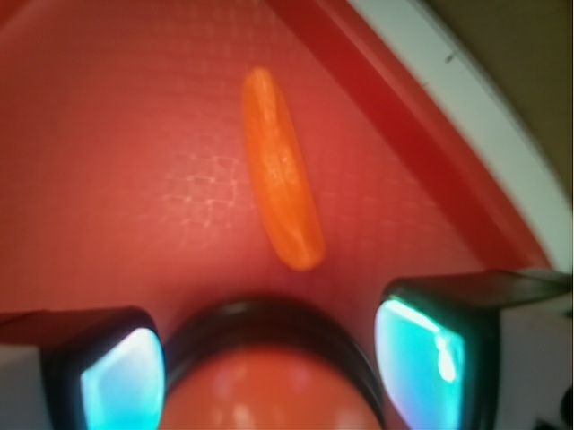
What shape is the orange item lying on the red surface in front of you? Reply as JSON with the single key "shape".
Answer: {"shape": "elongated with rounded ends"}
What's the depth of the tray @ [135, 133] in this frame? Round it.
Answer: The image puts the tray @ [135, 133] at a depth of 12cm.
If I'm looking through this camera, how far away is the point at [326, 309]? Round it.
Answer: The depth of the point at [326, 309] is 12cm.
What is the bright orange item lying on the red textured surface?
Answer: It looks like a baby carrot.
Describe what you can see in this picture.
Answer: An orange item that looks like a baby carrot lies on a red, textured tray, with two glowing blue-green gripper fingertips and a dark-rimmed, orange-red rounded part along the bottom edge.
